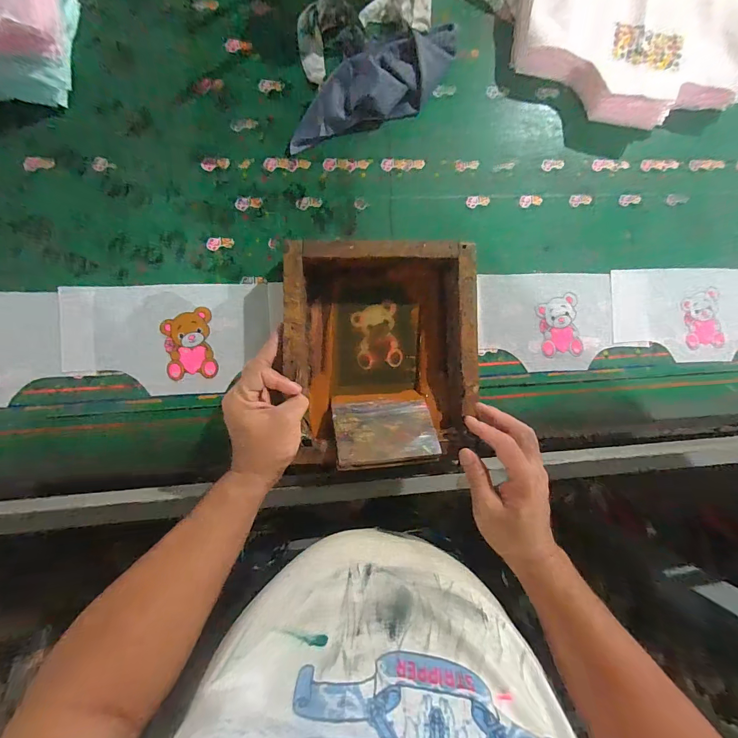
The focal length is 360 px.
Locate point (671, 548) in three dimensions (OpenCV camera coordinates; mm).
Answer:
(1236, 732, 1491)

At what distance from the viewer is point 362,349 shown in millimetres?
482

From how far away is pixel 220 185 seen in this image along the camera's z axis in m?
0.472

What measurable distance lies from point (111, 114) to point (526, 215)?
0.562m

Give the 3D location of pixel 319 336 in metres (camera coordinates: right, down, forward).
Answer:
(-0.064, -0.042, 0.472)

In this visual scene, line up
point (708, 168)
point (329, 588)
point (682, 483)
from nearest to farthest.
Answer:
point (329, 588) → point (708, 168) → point (682, 483)

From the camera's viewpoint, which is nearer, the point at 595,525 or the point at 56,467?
the point at 56,467

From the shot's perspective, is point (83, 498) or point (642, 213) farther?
point (642, 213)

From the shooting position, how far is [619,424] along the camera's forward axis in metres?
0.575

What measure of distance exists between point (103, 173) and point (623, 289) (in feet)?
2.355

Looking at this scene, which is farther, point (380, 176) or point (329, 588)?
point (380, 176)

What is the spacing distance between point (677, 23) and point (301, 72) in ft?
1.745

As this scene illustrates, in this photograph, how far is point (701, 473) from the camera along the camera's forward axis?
1378 mm

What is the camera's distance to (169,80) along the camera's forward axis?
0.470 m

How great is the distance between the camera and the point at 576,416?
2.009 ft

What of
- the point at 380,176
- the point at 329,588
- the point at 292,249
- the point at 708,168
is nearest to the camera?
the point at 329,588

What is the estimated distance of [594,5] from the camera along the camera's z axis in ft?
1.619

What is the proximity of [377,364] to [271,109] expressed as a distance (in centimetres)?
36.4

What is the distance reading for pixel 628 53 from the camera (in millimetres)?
501

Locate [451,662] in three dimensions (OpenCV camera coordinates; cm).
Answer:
(5.9, 21.1, 26.2)

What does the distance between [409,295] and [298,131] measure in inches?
10.22

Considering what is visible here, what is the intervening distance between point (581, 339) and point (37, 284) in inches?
27.96

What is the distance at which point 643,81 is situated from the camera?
1.642ft
